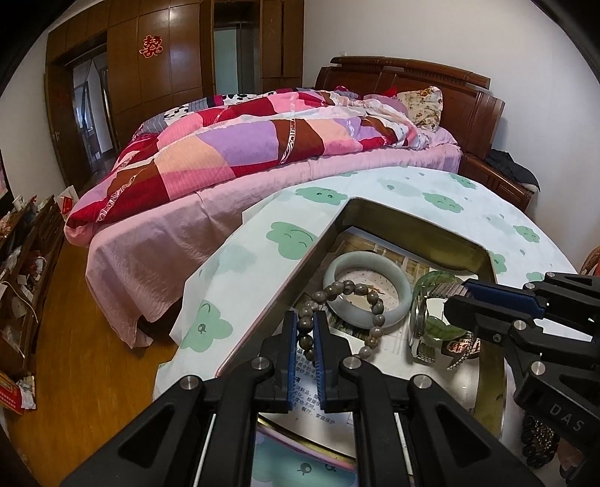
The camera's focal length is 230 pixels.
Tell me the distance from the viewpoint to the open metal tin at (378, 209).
8.1 inches
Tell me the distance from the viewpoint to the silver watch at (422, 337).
5.6 inches
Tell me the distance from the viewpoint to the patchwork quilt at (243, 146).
25.0 inches
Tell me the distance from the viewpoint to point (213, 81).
75.7 inches
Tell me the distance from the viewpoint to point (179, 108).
51.1 inches
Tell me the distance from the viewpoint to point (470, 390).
4.5 inches
